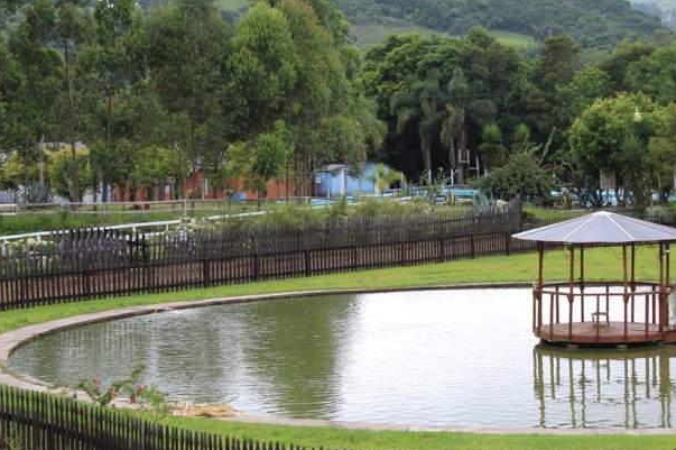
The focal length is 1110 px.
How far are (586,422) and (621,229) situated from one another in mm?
7949

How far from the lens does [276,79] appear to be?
64035 millimetres

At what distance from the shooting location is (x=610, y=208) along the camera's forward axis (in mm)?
61636

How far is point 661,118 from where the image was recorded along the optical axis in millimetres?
61668

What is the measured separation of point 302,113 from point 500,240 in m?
27.1

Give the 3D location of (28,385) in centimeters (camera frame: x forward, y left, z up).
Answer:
(1776, 491, -254)

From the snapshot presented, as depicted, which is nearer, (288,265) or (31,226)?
(288,265)

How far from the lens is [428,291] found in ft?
106

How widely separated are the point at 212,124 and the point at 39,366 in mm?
43218

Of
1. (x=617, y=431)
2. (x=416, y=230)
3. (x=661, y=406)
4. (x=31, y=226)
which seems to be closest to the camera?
(x=617, y=431)

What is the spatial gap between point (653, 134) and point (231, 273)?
3790cm

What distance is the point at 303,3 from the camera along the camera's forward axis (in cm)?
6916

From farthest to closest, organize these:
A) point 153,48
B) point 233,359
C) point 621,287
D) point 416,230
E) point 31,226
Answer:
1. point 153,48
2. point 31,226
3. point 416,230
4. point 621,287
5. point 233,359

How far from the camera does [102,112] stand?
188 feet

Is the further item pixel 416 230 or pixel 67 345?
pixel 416 230

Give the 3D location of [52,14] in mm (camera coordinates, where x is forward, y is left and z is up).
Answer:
(53803, 13729, 10124)

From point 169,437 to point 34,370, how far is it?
10731mm

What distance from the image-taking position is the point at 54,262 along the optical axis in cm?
3052

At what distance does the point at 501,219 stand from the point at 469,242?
256cm

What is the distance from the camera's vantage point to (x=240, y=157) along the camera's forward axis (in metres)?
71.4

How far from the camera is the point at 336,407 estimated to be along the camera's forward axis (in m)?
16.4

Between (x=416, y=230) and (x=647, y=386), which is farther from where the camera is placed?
(x=416, y=230)

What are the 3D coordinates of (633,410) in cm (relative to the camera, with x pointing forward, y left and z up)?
(1631, -435, -272)
